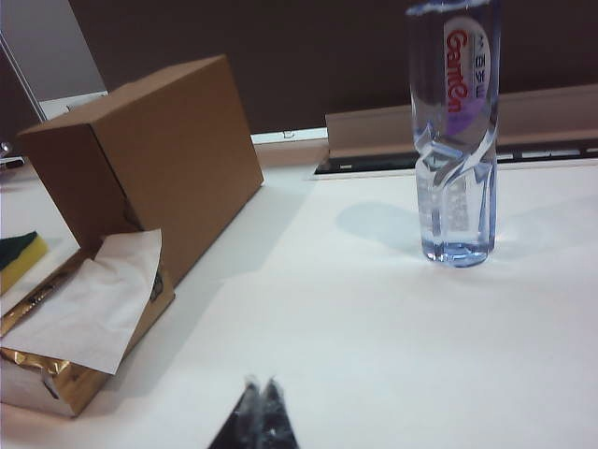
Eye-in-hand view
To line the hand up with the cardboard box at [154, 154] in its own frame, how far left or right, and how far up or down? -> left: 14cm and down: 7cm
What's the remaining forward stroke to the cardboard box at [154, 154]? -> around 31cm
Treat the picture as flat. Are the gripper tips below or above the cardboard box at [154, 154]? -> below
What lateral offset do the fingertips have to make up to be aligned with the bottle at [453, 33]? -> right: 10cm
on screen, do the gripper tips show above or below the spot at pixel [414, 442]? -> above
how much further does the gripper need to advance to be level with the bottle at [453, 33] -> around 23cm
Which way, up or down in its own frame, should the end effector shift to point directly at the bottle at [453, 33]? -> up
